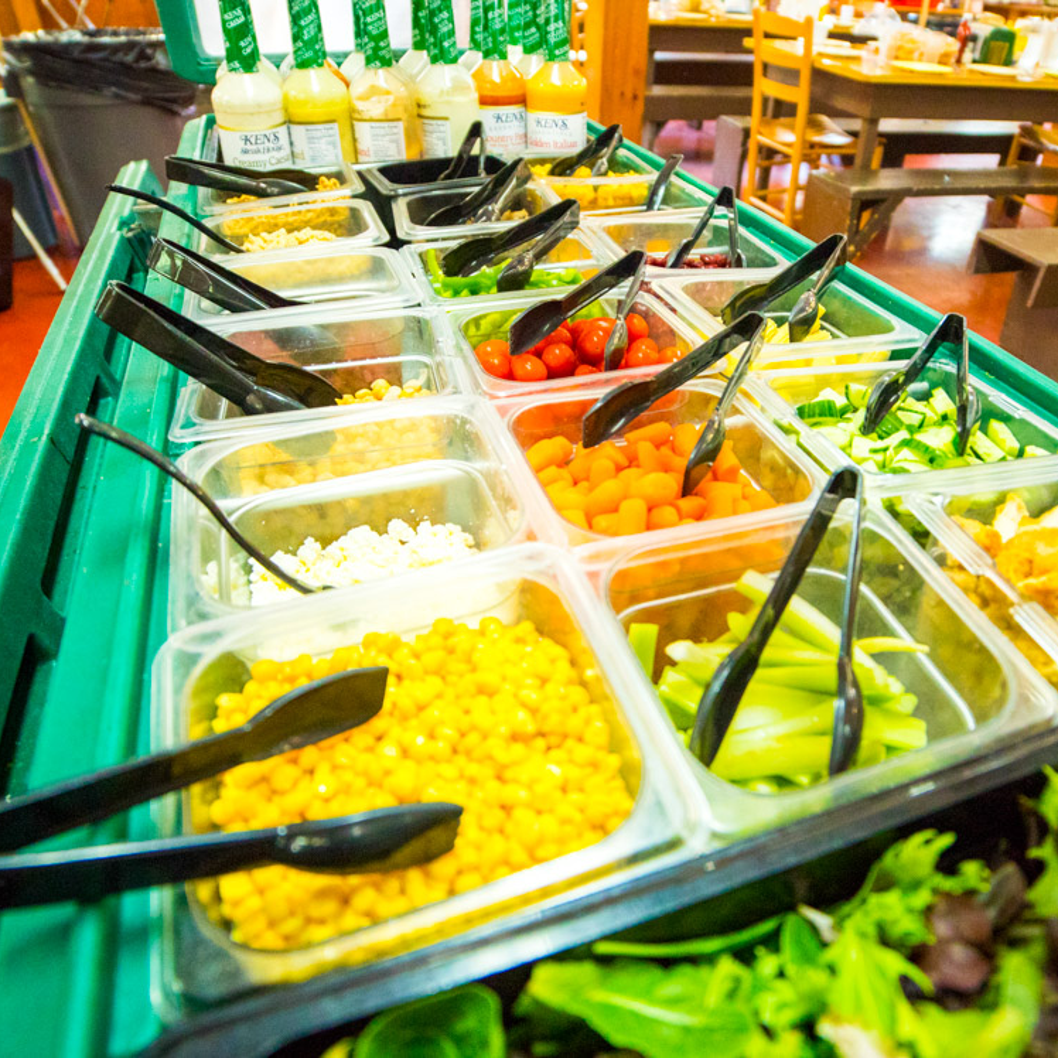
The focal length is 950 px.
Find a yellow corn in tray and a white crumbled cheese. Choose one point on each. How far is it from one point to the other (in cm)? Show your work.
Yellow corn in tray: at (412, 754), depth ~ 36.2 cm
White crumbled cheese: at (354, 557), depth ~ 49.8 cm
Offset in the image plane ~ 9.0 cm
Depth offset = 49.8 - 36.2 = 13.6 cm
Distance = sqrt(offset in the image plane**2 + depth offset**2) = sqrt(9.0**2 + 13.6**2) = 16.3 cm
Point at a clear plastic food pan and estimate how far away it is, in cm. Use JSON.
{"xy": [416, 771], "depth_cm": 35.2}
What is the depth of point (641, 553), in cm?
45.5
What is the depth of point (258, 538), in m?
0.509
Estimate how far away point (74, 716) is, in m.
0.357
